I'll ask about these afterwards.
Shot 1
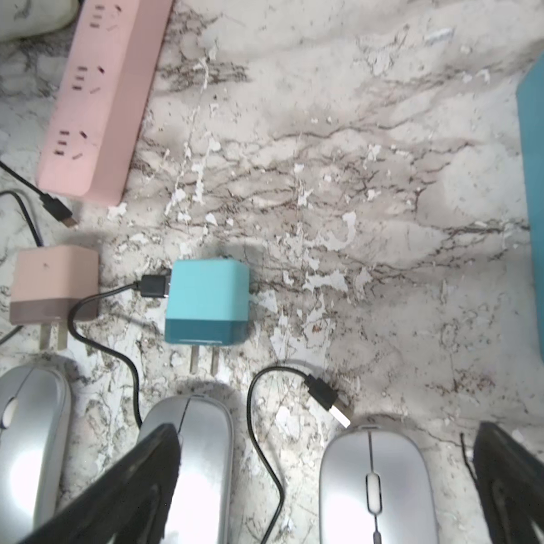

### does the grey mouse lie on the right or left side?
left

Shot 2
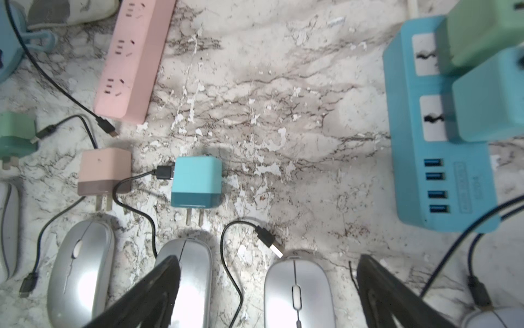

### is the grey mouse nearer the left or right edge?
left

